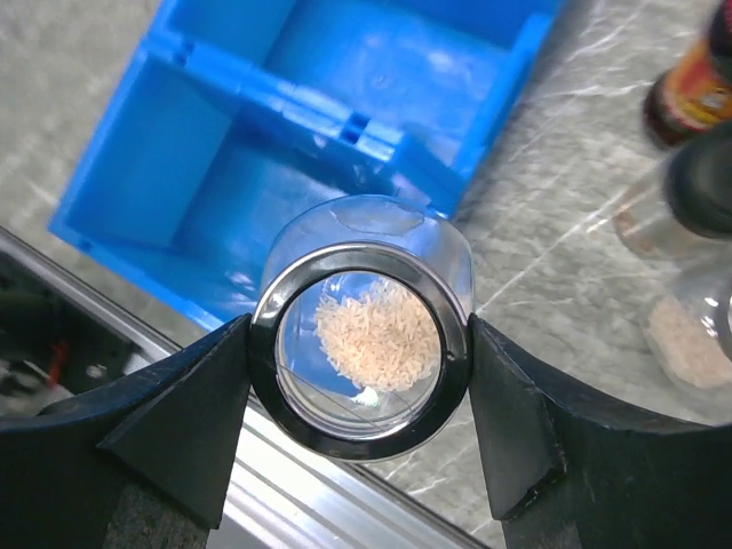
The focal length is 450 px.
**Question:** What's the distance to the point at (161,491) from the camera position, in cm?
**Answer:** The camera is 8.7 centimetres from the point at (161,491).

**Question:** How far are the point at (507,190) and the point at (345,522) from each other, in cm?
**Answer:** About 29.4 centimetres apart.

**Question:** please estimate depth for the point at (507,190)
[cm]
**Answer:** About 35.6 centimetres.

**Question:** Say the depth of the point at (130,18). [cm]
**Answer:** The point at (130,18) sits about 44.9 centimetres away.

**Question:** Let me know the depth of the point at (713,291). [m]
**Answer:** It's about 0.320 metres away.

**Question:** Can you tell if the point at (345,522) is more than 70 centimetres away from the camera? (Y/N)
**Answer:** N.

